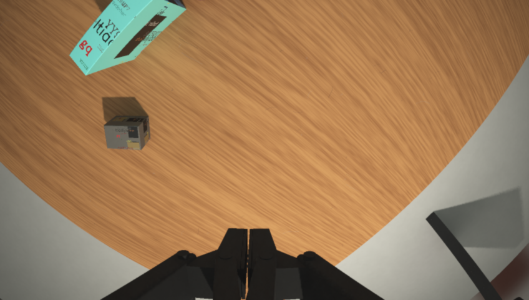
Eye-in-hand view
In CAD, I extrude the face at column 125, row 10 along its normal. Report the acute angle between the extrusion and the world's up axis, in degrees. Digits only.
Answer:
0
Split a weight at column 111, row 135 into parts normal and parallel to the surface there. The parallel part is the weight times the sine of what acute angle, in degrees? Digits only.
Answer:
0
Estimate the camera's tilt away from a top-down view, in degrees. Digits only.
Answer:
26
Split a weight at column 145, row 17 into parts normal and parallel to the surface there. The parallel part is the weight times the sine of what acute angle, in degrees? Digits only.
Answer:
90
